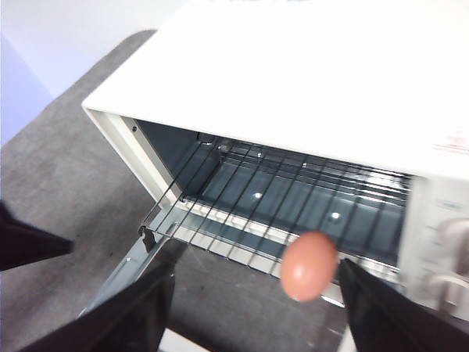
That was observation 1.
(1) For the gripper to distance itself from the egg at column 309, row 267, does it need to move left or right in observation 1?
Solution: left
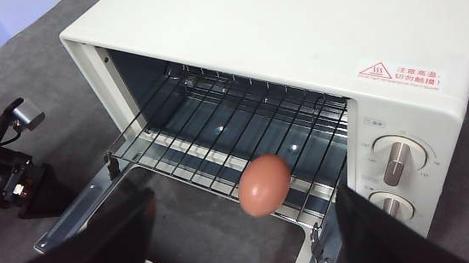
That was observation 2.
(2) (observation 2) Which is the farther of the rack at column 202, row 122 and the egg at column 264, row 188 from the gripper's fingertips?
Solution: rack
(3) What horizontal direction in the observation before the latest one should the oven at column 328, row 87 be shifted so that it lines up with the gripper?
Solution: left
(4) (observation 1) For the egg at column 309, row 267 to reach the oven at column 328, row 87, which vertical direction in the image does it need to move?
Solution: up
